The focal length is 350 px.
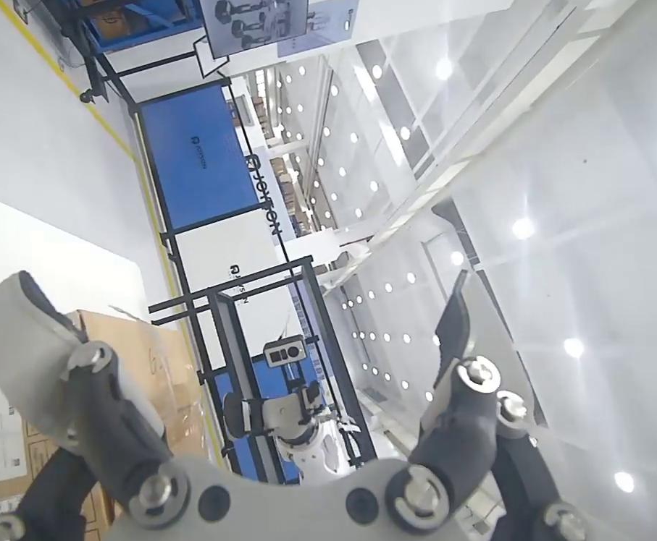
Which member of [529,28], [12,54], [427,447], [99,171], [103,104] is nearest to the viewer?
[427,447]

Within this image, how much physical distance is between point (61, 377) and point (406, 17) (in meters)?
4.764

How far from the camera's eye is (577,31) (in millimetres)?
3972

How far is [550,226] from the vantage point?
15.559ft

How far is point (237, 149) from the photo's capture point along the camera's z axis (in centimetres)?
349.6

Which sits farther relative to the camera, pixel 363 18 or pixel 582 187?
pixel 582 187

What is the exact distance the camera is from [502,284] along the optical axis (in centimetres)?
537.4

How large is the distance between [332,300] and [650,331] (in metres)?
4.348

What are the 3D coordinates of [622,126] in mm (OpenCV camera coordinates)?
(3332, -1631, 4020)

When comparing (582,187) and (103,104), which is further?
(582,187)

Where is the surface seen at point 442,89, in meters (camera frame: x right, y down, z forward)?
(1.637, -2.588, 4.998)

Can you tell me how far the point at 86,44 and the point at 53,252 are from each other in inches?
106.64

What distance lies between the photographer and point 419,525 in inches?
2.14

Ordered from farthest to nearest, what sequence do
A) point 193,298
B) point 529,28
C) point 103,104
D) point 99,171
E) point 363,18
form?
point 529,28, point 363,18, point 103,104, point 99,171, point 193,298

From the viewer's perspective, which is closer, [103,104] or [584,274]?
[103,104]

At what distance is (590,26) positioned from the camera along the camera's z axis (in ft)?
13.177

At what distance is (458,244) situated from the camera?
5681mm

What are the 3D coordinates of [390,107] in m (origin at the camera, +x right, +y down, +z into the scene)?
(0.933, -2.435, 5.188)

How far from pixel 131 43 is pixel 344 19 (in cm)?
211.1

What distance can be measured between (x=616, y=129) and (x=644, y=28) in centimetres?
114.4

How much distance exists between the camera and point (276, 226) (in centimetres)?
339.0

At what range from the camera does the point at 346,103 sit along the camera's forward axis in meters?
5.398

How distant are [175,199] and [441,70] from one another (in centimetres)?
408.2
